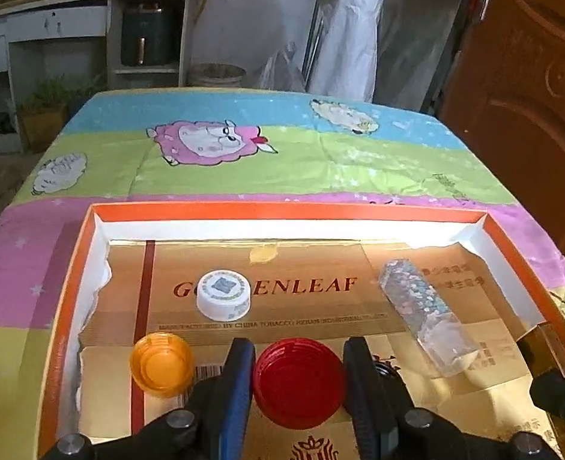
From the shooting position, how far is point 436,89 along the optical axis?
1062 mm

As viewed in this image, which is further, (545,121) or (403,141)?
(545,121)

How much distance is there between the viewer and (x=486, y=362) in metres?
0.193

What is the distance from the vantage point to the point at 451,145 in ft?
1.575

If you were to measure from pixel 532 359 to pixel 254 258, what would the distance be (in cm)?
18.2

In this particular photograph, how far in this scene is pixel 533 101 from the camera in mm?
636

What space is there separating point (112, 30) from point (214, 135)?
1301 mm

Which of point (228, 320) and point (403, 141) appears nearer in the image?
point (228, 320)

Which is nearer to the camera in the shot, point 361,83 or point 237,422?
point 237,422

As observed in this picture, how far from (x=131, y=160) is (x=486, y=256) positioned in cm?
32.3

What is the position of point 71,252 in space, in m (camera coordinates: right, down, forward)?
(-0.143, 0.013, 0.221)

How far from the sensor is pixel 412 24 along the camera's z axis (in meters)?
1.300

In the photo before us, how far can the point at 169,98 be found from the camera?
1.478 feet

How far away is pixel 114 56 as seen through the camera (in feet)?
4.425

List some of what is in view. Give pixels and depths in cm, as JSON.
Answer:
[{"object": "white cap", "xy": [223, 294], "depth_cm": 19.5}, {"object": "orange-rimmed tray", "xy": [287, 213], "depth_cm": 24.3}]

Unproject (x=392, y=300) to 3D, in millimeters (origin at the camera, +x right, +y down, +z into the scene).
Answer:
(68, 44, 219)

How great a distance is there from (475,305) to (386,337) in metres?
0.082

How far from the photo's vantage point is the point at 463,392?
6.92 inches
